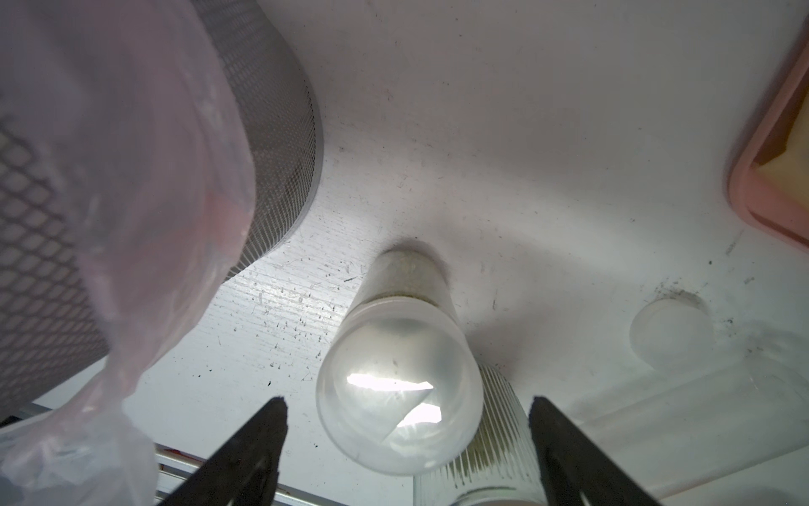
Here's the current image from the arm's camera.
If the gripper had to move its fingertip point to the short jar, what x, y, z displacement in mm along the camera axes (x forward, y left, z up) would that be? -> [11, 3, 1]
